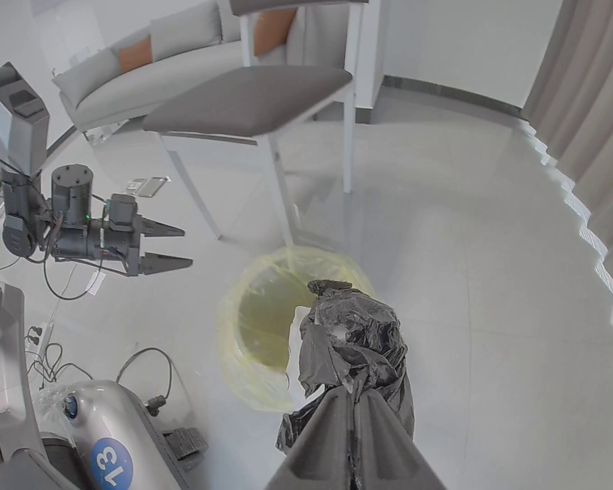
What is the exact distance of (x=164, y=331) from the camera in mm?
636

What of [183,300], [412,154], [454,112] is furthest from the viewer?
[454,112]

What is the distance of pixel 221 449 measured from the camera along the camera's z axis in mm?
431

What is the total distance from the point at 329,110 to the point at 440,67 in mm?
946

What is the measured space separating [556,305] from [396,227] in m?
0.62

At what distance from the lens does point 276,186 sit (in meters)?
0.45

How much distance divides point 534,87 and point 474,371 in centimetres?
204.6

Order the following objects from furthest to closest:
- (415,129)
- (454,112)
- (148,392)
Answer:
(454,112) → (415,129) → (148,392)

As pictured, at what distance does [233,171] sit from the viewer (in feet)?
3.46

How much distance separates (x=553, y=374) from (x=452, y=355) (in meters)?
0.35

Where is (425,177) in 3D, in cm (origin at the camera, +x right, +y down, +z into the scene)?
(49.3, -29.5, 89.9)

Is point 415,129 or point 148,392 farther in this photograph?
point 415,129

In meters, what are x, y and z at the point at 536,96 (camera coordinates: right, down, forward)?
(1.604, -1.174, 1.061)

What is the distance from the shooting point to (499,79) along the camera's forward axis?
1176 mm

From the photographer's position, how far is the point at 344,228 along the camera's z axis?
2.543ft

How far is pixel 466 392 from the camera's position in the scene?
419 millimetres

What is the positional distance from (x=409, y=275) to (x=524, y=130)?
5.615 ft

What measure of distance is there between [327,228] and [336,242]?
0.07 m

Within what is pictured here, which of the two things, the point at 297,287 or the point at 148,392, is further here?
the point at 148,392

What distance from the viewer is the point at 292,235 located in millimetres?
579

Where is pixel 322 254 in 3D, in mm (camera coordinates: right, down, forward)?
(27, 17, 417)

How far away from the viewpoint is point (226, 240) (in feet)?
2.66

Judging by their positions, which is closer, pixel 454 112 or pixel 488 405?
pixel 488 405
